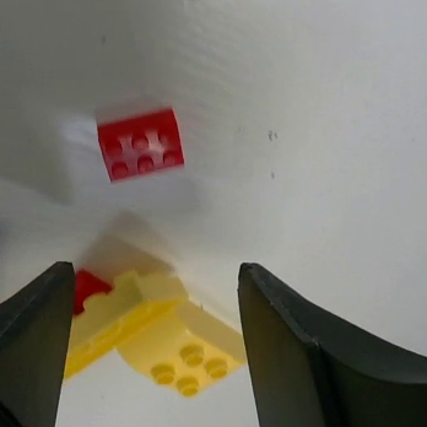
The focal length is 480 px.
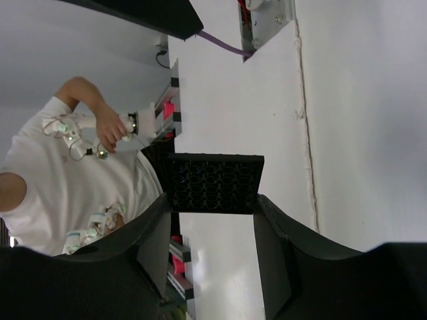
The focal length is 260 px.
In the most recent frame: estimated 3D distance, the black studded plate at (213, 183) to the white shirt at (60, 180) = 93 cm.
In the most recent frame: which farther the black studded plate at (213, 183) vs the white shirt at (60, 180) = The white shirt.
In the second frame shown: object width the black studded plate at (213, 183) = 5 cm.
